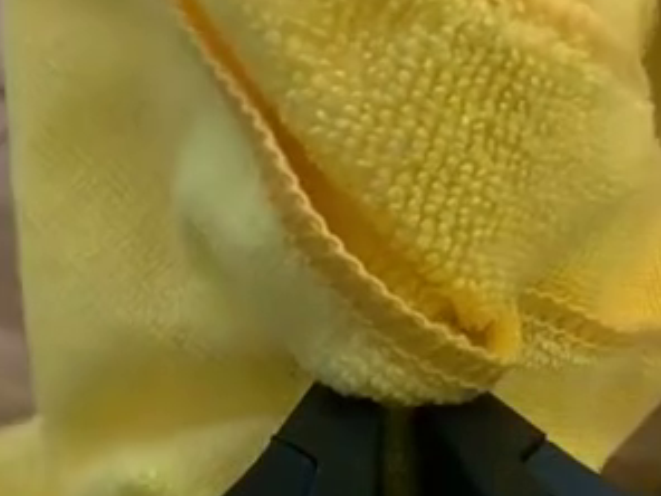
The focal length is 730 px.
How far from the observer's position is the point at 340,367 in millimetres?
83

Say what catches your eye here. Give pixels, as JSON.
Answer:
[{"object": "yellow towel", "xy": [362, 121]}]

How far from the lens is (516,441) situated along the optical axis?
0.243 ft

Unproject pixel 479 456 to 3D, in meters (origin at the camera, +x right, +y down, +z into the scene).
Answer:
(0.015, 0.021, 0.071)

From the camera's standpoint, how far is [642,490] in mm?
261

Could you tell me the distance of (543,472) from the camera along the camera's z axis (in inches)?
2.66

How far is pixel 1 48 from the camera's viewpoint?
0.251m

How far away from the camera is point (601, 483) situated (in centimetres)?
6.6

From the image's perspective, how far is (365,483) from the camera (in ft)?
0.216

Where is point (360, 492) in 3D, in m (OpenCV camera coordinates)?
(0.003, 0.022, 0.064)

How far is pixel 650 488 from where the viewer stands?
261 millimetres
